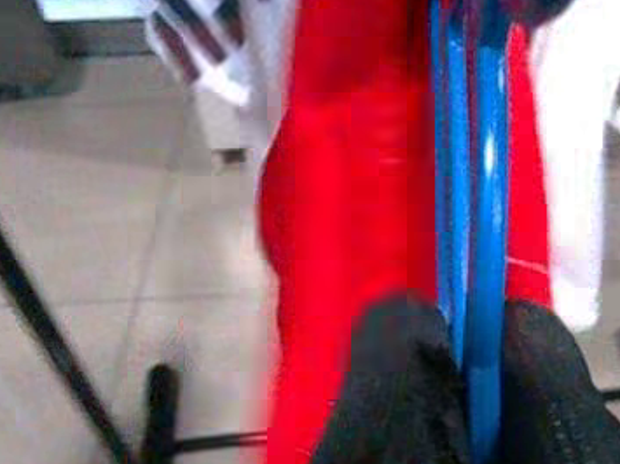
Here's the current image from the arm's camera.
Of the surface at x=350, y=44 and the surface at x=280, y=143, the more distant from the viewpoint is the surface at x=280, y=143.
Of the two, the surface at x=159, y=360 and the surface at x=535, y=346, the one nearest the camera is the surface at x=535, y=346.
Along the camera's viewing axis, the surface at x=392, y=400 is 2.6 inches out.
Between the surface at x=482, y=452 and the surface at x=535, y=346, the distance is 0.5 inches.
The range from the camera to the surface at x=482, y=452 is 2.8 inches.
